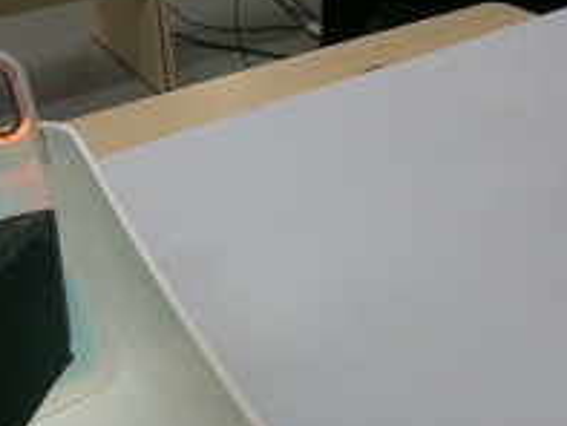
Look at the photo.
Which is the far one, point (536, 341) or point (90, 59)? point (90, 59)
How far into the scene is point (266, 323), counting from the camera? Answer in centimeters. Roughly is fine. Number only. 31
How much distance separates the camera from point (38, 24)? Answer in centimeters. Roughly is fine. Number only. 225
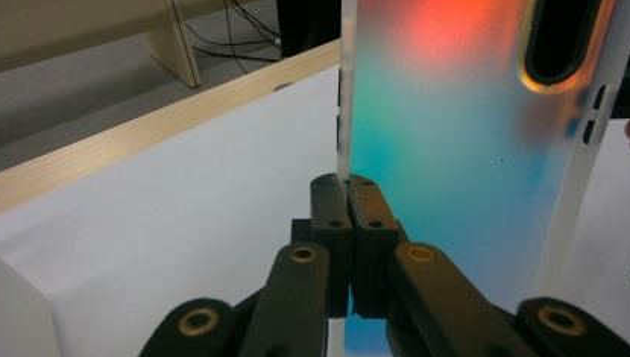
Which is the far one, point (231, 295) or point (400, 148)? point (231, 295)
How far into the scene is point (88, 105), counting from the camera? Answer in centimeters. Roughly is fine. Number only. 158
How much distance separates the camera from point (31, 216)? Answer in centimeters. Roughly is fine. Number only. 28
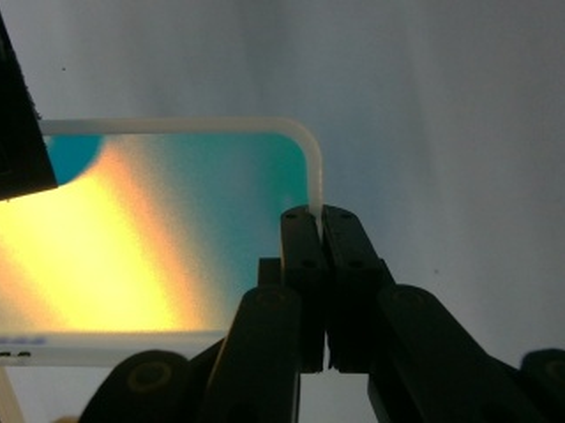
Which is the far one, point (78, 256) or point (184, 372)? point (78, 256)
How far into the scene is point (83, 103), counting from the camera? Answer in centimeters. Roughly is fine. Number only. 21
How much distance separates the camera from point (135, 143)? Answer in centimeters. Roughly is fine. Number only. 12
